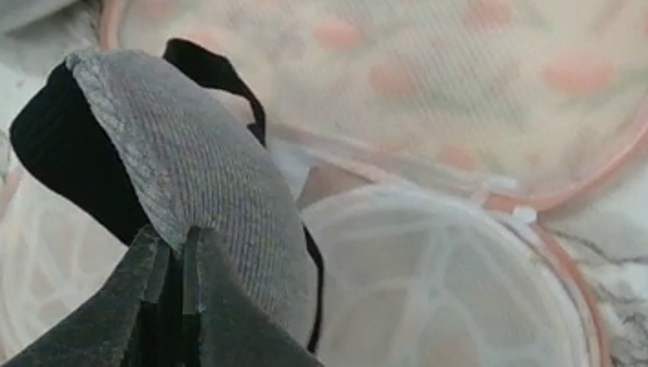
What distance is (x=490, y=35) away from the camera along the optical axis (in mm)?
395

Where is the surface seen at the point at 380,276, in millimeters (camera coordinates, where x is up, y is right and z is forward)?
(-43, 25, 378)

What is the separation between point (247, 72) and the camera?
1.409 ft

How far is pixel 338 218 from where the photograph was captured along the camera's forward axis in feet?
1.251

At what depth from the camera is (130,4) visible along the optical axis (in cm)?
46.9

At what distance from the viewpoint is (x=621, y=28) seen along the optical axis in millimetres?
378

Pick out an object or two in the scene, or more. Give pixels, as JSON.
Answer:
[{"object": "grey bra", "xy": [176, 146]}]

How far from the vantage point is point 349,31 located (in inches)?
16.50

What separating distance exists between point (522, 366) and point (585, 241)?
0.059 meters

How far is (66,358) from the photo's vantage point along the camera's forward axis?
0.082 meters

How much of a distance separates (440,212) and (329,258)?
0.056 meters

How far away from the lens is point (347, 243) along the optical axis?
0.384 meters

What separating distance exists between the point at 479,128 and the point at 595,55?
0.061m

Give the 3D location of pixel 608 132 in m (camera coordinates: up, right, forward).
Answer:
(0.023, 0.123, 0.366)
